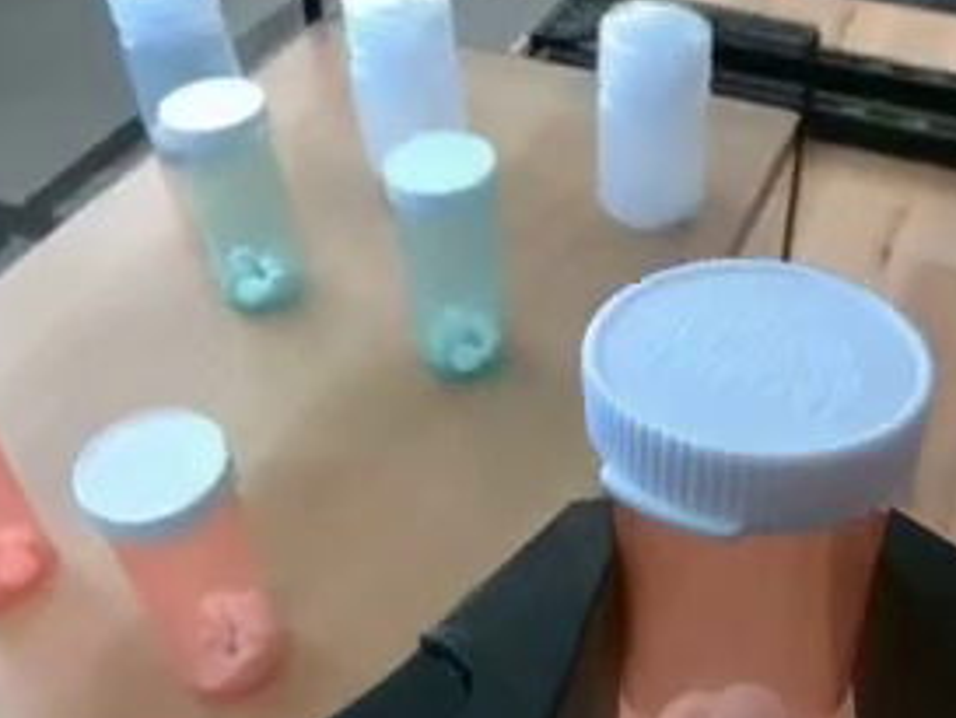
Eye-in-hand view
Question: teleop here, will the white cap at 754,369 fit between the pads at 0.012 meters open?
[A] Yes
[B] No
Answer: B

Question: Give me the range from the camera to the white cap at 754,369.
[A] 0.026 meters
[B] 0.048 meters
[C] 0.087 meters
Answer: C

